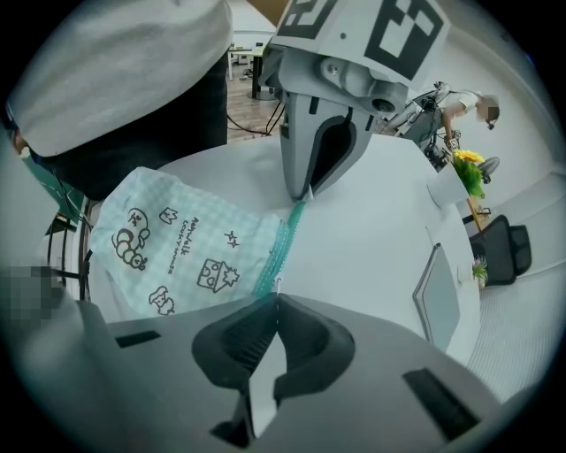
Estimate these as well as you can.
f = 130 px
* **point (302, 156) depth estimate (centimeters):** 10.7
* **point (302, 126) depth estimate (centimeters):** 8.5
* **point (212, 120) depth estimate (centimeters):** 18.5
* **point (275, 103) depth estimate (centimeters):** 170.5
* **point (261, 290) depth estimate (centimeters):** 11.3
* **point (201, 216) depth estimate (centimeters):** 10.5
